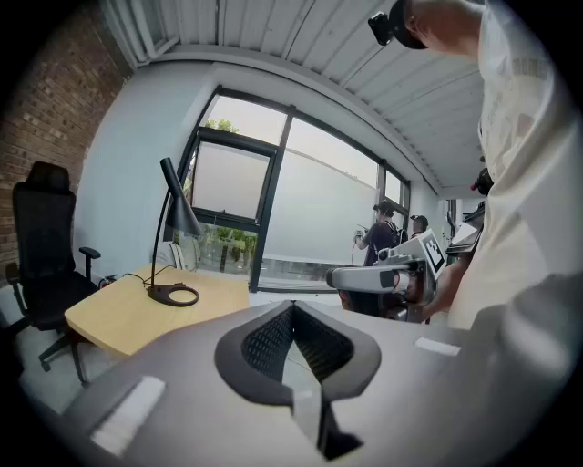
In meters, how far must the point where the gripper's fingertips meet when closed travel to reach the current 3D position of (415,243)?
0.179

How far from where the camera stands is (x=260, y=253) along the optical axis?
1364 mm

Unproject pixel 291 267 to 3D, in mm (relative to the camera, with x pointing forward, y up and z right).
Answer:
(1588, -412, 6)

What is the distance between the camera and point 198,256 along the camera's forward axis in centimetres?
138.6

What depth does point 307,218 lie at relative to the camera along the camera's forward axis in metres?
1.581

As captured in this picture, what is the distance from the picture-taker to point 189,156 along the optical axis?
104.5 cm

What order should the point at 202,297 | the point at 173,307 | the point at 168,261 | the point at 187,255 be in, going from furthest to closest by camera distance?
the point at 187,255, the point at 168,261, the point at 202,297, the point at 173,307

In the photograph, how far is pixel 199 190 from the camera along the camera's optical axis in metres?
1.297

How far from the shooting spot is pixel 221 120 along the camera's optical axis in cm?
120.1

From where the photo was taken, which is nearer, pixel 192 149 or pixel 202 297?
pixel 202 297

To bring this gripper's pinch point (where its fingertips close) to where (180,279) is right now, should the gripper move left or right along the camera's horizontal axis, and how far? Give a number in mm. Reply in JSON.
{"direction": "left", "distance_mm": 573}

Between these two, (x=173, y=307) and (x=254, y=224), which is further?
(x=254, y=224)

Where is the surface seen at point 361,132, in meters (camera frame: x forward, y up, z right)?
(1.540, 1.396, 0.971)

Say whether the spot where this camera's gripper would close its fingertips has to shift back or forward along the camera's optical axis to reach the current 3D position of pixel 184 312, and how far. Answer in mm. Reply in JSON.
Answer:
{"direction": "forward", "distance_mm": 263}

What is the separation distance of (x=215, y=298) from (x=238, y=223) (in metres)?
0.852

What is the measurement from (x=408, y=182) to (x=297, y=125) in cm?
251.6

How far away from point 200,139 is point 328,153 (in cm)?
151.3

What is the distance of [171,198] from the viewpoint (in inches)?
39.78

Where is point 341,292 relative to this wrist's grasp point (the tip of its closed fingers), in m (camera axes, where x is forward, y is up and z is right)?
(0.060, -0.027, 0.059)

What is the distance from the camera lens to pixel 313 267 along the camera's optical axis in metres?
1.686

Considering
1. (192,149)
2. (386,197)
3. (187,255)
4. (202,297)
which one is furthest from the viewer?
(386,197)

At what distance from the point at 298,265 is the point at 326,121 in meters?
1.904

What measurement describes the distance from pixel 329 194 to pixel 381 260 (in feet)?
5.189

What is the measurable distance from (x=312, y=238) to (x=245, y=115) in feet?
5.531

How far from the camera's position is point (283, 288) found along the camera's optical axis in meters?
1.476

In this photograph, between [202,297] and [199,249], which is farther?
[199,249]

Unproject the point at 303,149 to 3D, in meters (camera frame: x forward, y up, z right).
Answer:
(1.503, 1.012, 0.150)
